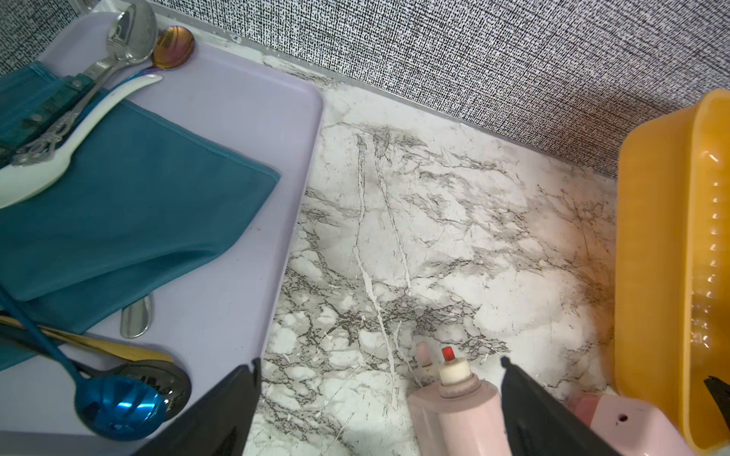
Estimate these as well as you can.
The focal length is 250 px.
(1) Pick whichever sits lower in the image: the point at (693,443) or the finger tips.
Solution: The point at (693,443)
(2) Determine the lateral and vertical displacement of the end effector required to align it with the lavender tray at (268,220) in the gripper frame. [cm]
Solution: Left by 10.9 centimetres, down by 2.2 centimetres
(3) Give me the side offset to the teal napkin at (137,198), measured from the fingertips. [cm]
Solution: Left by 21.6 centimetres
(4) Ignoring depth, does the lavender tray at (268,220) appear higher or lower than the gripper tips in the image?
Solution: Higher
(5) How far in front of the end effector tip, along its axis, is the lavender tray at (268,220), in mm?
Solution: 179 millimetres
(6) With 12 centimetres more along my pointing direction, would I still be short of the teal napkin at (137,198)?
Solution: Yes
